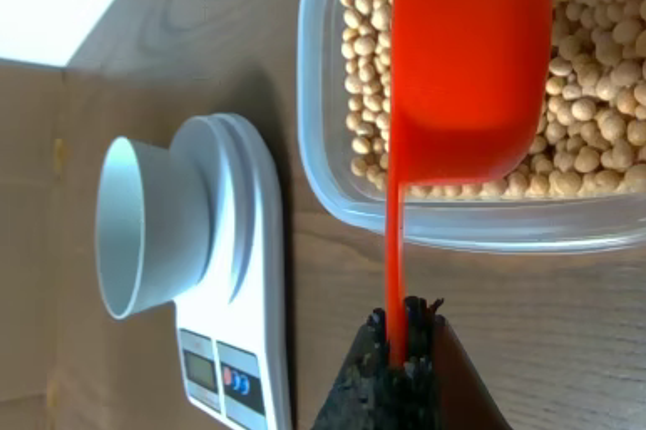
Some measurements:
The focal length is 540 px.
(1) Of the scale near 230,305 and the scoop, which is a longer way from the camera?
(A) the scoop (B) the scale
Solution: (B) the scale
(2) Okay, and how long is the scale near 230,305?
(A) 0.222 m (B) 0.151 m
Solution: (A) 0.222 m
(3) How much distance lies between the scoop near 471,5 and the scale near 230,305, point to point?
(A) 0.313 m (B) 0.561 m (C) 0.174 m (D) 1.007 m
Solution: (A) 0.313 m
